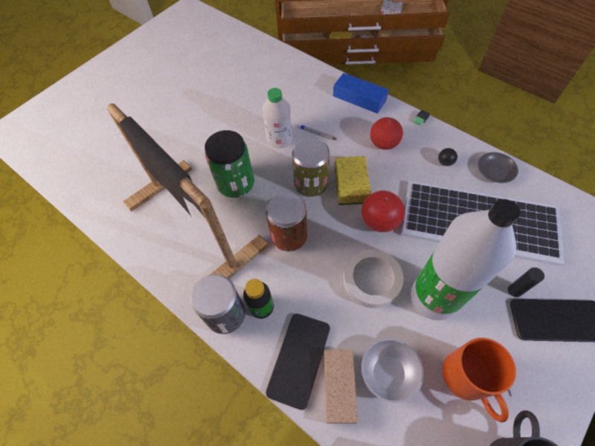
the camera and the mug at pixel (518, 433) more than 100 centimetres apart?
no

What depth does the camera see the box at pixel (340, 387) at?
63.3 centimetres

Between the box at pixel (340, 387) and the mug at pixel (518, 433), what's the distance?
27.0 centimetres

